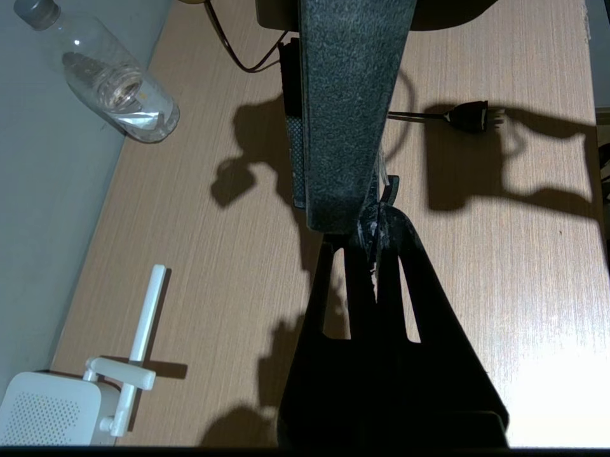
Input: Out of the point at <250, 294> and the point at <593, 430>, which is closer in? Answer in a sentence.
Output: It looks like the point at <593, 430> is nearer.
Input: Could you estimate how far the point at <144, 339> is from the camera? Answer in a sentence.
Output: It's 370 mm away.
Input: please estimate depth for the point at <86, 156>
Tell me briefly.
Output: Roughly 440 mm from the viewpoint.
Input: Please give distance of the point at <568, 70> from the point at <250, 294>. Answer in a sentence.
Output: The distance is about 356 mm.
Input: Estimate the camera's range to the point at <464, 49>. Answer in a sentence.
Output: The camera is 401 mm from the point at <464, 49>.
Input: Give me the range from the camera to the point at <568, 70>. Tell me briefly.
Output: Somewhere near 365 mm.
Input: Please estimate how far the point at <86, 156> lies from the point at <144, 339>. Answer in a sentence.
Output: That's roughly 204 mm.
Input: distance between the point at <464, 49> and the point at <167, 211>? Tell me briefly.
Output: About 339 mm, straight-line.
